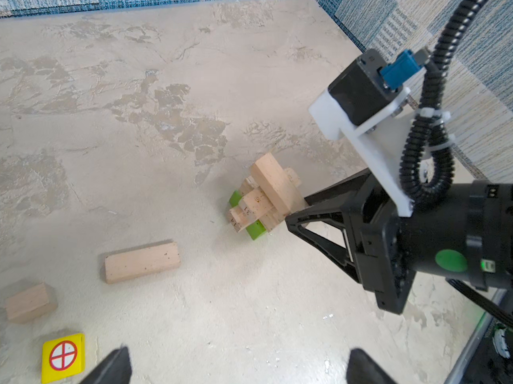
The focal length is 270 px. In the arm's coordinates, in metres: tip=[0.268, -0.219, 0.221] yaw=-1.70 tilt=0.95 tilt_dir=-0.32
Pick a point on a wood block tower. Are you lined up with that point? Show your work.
Wood block tower: pixel (259, 202)
Spot straight below the gripper: (182, 331)
Gap right in the picture ≈ 0.059 m
Gap up in the picture ≈ 0.110 m
Picture right, in the arm's axes = (cos(yaw), sin(yaw)) = (cos(-1.70), sin(-1.70)) = (-0.129, -0.992)
Picture up, in the arm's axes = (-sin(yaw), cos(yaw)) = (0.992, -0.129)
Move = gap right × picture right + gap up × picture up = 0.059 × (-0.129, -0.992) + 0.110 × (0.992, -0.129) = (0.102, -0.073) m
Goal = tip + move = (0.268, -0.219) + (0.102, -0.073) = (0.370, -0.292) m
Length of the move = √(0.102² + (-0.073)²) = 0.125 m
Lined up (within 0.02 m)? 0.125 ≥ 0.02, so no
